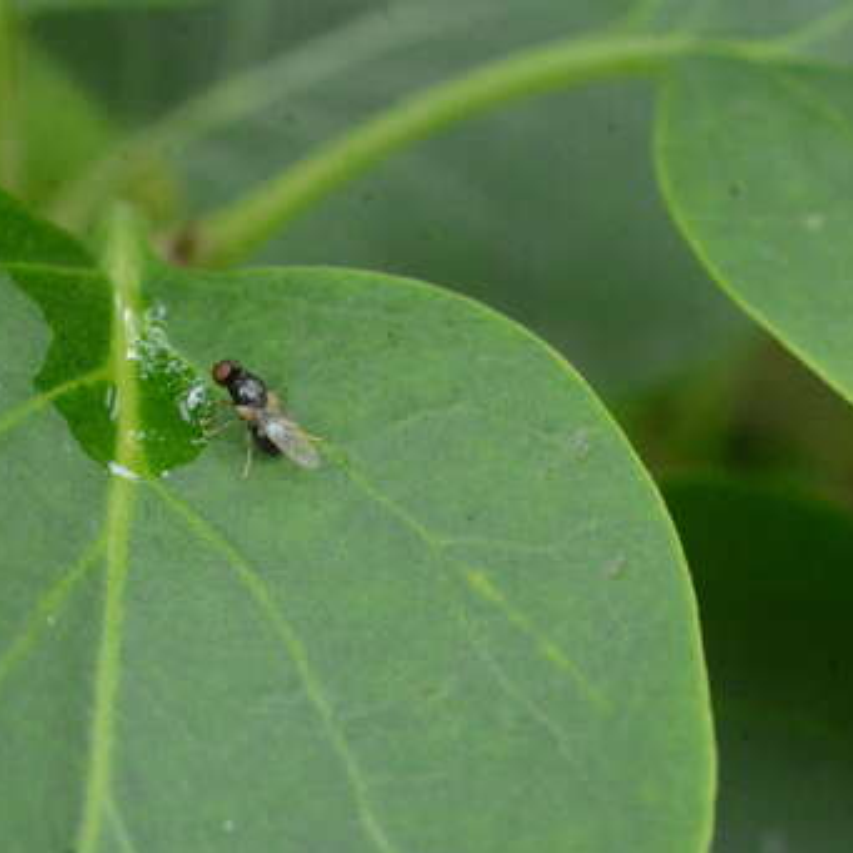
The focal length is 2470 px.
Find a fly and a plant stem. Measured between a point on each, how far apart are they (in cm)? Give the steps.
Fly: at (263, 416), depth ≈ 9.0 cm
Plant stem: at (418, 126), depth ≈ 11.5 cm
Offset across the image ≈ 1.6 cm
Depth offset = 11.5 − 9.0 = 2.5 cm
Total distance = √(offset across the image² + depth offset²) = √(1.6² + 2.5²) = 3.0 cm
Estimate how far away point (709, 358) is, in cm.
14.9
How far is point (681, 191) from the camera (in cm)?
10.4
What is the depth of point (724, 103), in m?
0.109
